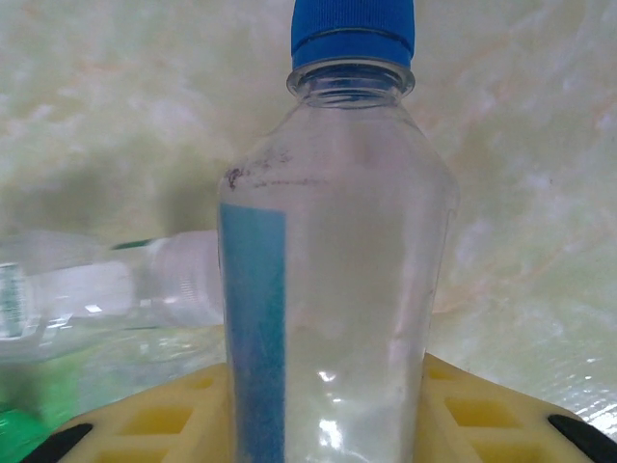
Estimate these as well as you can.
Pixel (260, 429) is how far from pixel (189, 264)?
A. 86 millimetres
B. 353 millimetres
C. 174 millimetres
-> A. 86 millimetres
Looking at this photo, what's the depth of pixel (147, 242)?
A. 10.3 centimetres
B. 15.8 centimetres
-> B. 15.8 centimetres
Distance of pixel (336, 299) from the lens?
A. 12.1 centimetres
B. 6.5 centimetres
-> B. 6.5 centimetres
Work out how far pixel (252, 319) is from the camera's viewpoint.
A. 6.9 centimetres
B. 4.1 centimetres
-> A. 6.9 centimetres
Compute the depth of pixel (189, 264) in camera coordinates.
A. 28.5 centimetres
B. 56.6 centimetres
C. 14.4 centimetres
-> C. 14.4 centimetres
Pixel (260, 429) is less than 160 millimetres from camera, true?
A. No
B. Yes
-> B. Yes
